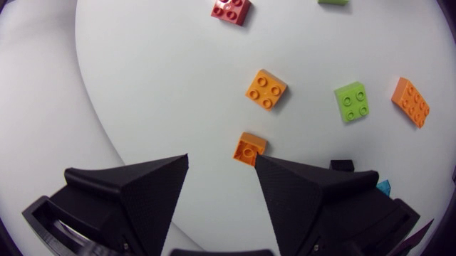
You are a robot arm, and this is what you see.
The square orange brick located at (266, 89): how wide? 0.031 m, roughly.
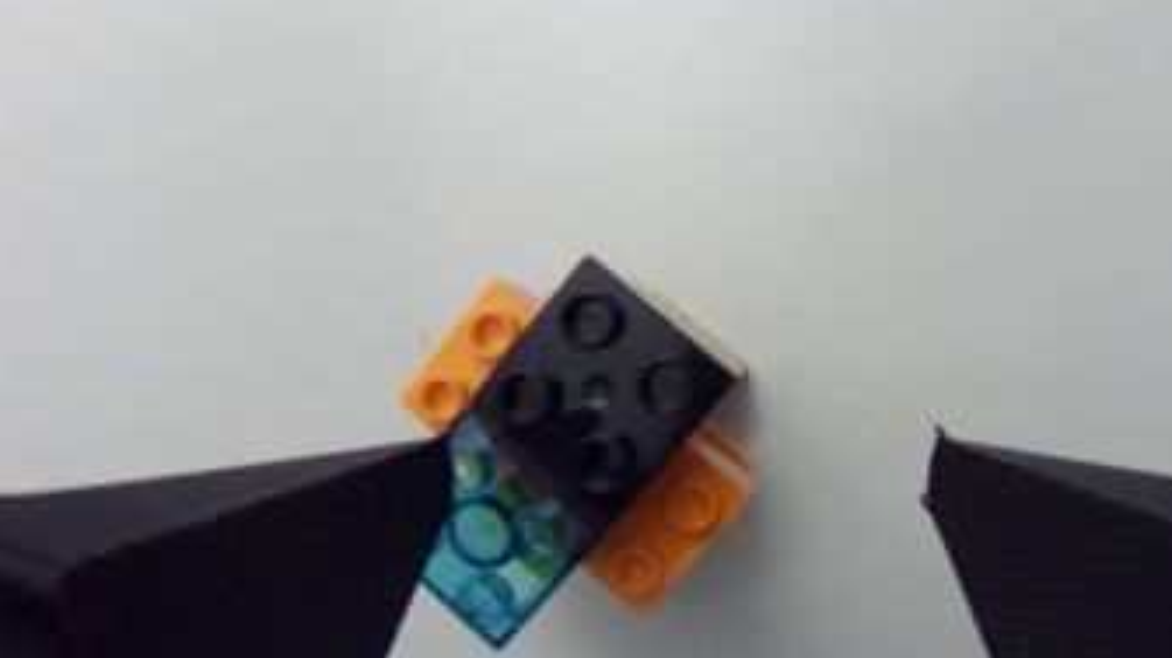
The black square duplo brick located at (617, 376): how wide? 0.031 m, roughly.
